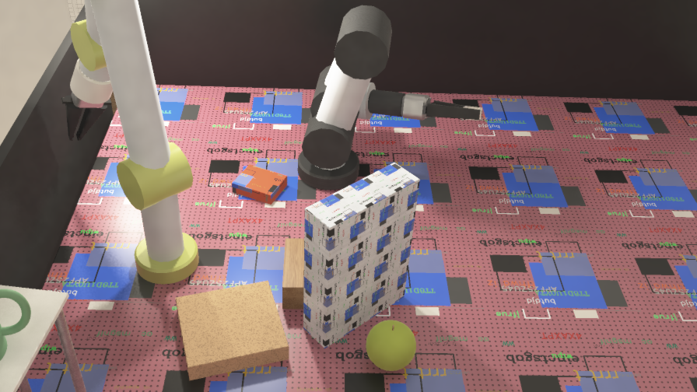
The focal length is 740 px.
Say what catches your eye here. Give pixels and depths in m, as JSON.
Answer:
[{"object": "box", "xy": [260, 183], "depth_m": 1.482}]

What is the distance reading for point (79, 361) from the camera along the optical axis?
3.793 ft

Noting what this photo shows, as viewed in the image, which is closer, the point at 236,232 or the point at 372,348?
the point at 372,348

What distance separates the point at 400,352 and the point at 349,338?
11.8cm

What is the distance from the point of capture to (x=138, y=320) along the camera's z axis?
1.226 m

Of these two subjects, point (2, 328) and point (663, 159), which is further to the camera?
point (663, 159)

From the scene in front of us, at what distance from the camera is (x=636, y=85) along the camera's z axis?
183.1 centimetres

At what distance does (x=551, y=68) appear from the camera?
1795mm

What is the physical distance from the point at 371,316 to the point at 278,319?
0.521ft

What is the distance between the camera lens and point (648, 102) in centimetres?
184.7

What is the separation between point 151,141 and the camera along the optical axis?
1142mm

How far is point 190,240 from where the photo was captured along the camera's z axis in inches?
52.33

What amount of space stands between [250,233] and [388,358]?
1.344 ft

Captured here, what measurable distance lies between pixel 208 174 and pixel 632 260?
853 mm

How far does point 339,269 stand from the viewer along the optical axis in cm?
110.5

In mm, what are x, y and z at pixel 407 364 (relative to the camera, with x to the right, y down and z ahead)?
(91, 260, 1148)

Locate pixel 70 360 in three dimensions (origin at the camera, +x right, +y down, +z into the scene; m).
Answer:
(-0.372, 0.220, 0.993)

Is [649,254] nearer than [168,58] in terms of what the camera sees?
Yes
